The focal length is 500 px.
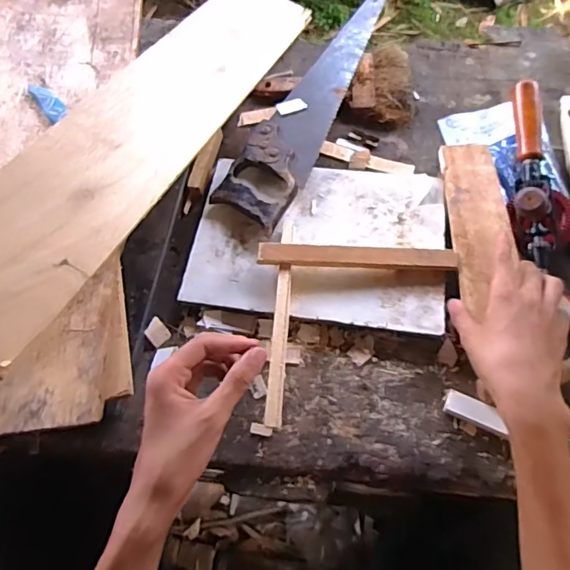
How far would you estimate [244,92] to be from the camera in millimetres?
618

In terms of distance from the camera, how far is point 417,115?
64.8cm

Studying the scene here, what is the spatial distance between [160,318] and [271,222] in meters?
0.157

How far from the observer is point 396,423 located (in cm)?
51.3

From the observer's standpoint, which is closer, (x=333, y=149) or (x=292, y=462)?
(x=292, y=462)

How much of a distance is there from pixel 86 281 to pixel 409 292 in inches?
12.47

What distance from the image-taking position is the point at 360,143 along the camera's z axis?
2.090 ft

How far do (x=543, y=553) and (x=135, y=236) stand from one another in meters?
0.472

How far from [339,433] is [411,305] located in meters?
0.144

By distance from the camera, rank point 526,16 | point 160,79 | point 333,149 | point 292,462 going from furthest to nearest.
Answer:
point 526,16 → point 333,149 → point 160,79 → point 292,462

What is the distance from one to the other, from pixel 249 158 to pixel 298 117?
9.3 cm

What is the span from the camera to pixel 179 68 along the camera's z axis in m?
0.591

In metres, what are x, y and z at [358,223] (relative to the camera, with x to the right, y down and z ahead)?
(0.086, -0.073, 0.573)

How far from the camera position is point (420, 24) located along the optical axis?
1941mm

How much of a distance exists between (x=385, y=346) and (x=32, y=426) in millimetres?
324

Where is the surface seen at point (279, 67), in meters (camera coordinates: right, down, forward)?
(-0.008, -0.317, 0.685)

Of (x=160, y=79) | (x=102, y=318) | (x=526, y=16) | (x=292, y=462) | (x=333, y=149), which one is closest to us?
(x=102, y=318)

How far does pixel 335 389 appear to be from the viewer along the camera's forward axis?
0.530 meters

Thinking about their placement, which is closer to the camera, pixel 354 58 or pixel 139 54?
pixel 139 54

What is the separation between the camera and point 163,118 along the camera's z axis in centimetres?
55.2

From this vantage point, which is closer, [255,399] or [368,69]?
[255,399]

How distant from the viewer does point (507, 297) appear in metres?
0.449

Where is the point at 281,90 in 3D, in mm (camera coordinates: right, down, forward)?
(-5, -272, 664)
